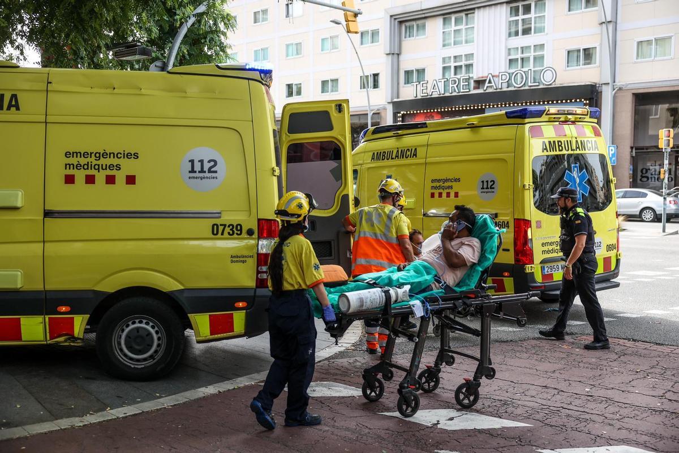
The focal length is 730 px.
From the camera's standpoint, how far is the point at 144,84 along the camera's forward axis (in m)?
6.32

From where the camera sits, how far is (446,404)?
19.1 ft

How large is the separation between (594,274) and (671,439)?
3362 mm

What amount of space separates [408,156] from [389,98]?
107ft

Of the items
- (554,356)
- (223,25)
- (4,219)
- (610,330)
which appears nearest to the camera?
(4,219)

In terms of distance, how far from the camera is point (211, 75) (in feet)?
21.0

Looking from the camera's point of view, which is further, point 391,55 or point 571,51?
point 391,55

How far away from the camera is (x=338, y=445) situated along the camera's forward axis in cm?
478

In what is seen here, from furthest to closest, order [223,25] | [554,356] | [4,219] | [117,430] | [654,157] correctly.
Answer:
[654,157], [223,25], [554,356], [4,219], [117,430]

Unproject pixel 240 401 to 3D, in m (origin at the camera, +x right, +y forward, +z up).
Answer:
(-0.79, 5.83, -1.40)

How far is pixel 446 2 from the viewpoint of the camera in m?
39.6

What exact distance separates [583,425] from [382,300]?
167cm

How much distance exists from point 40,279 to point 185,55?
47.2ft

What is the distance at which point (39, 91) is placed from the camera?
6.19 metres

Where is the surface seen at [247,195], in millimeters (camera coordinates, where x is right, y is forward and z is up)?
(-802, 6359, 274)

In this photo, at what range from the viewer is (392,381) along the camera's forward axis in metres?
6.48

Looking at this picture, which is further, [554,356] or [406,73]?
[406,73]

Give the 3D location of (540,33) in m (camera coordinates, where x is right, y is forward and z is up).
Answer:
(10.19, 36.94, 9.76)

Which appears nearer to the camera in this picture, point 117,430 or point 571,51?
point 117,430

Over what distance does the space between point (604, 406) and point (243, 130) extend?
12.2 feet

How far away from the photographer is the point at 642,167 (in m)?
35.8

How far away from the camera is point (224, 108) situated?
6383 millimetres

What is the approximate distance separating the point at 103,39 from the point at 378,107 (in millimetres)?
35633
